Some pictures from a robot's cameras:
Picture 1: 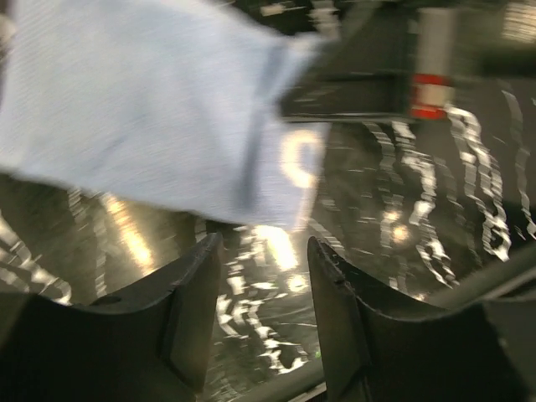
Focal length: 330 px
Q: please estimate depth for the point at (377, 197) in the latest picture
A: Approx. 10 inches.
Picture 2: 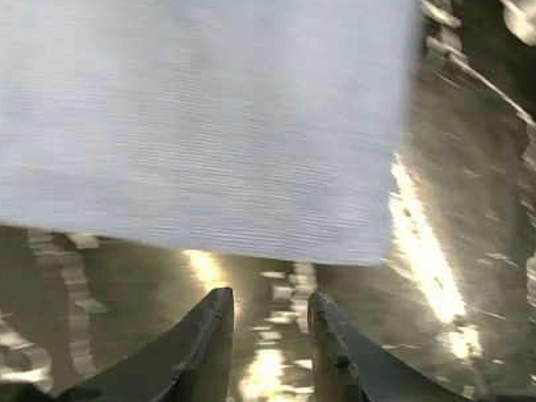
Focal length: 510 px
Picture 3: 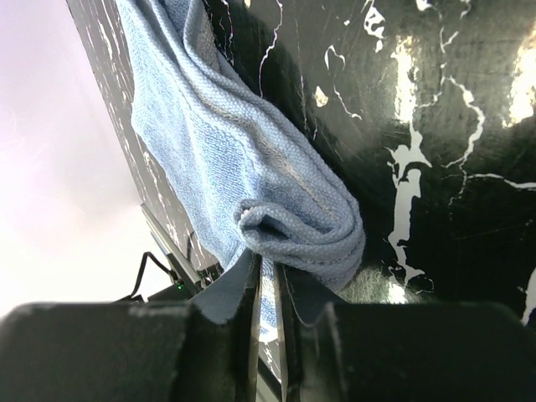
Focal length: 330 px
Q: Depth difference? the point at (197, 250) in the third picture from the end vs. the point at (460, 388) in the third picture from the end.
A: Approx. 3 inches.
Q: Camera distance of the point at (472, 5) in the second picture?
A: Approx. 8 inches.
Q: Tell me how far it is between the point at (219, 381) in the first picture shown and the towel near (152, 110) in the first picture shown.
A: Approx. 8 inches.
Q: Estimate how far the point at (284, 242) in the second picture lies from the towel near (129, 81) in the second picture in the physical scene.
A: Approx. 3 inches.
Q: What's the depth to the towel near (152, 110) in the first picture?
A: Approx. 8 inches.
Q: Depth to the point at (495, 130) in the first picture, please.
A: Approx. 11 inches.
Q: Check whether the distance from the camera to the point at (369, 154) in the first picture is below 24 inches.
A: Yes.
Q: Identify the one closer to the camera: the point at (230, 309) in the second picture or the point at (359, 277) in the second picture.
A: The point at (230, 309) in the second picture.
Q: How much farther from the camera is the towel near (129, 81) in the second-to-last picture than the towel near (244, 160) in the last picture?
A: 3 inches.
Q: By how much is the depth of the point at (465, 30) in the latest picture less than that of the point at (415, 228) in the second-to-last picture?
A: 6 inches.
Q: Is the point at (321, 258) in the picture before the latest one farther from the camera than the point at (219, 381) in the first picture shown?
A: No.
